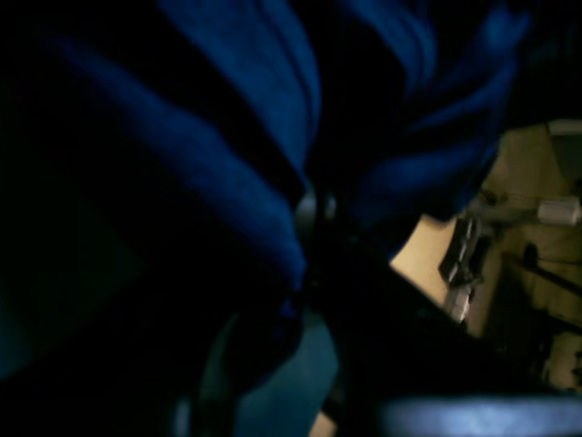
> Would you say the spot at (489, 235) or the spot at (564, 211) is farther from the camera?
The spot at (489, 235).
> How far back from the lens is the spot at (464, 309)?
~1.82 metres.
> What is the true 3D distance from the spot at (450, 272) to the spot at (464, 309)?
~0.21 metres.
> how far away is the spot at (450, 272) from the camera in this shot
~1.83 metres.
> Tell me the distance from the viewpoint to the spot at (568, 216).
~1.66 metres.
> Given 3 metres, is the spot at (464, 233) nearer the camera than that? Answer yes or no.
Yes.
